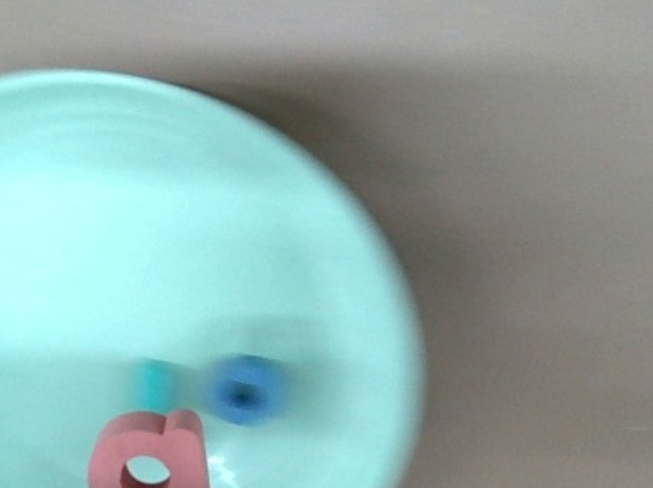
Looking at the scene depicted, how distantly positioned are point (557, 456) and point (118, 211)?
17.9 cm

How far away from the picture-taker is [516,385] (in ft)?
0.816

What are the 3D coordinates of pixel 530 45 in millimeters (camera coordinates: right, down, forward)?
(58, -57, 214)

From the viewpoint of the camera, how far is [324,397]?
0.235 m

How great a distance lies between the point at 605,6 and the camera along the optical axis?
0.212 meters

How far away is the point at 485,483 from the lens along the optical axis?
261 mm

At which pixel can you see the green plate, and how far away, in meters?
(0,258), 0.217 meters

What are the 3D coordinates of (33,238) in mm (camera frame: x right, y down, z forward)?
(-95, -2, 216)

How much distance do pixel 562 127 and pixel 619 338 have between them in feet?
0.250

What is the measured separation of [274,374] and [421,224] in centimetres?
6.9

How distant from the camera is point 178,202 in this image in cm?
21.4

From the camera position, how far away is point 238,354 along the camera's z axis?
0.233m

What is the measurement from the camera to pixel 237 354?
0.233 metres

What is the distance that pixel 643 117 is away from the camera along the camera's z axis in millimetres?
222

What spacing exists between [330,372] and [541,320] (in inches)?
2.86

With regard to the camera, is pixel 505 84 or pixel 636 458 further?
pixel 636 458

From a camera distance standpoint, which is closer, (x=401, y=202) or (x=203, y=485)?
(x=203, y=485)

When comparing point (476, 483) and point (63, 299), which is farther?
point (476, 483)
